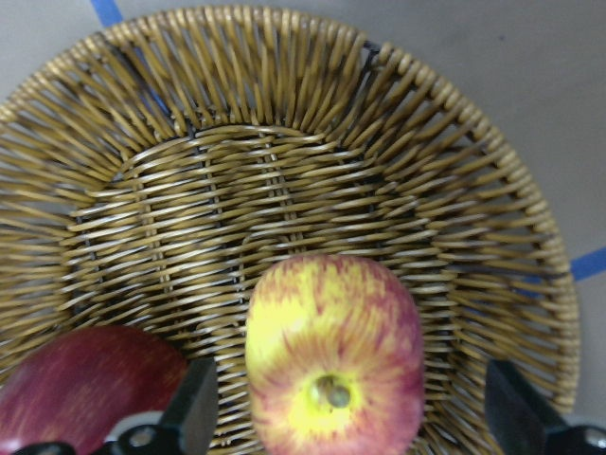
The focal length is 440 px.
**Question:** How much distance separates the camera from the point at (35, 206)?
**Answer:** 19.1cm

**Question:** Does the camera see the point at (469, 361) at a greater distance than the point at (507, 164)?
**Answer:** yes

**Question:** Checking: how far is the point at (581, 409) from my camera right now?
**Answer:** 19.8cm

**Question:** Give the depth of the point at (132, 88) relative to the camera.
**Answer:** 17.3cm

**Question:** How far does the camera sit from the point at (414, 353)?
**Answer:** 14.9cm

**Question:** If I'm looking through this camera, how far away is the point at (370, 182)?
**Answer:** 18.7cm

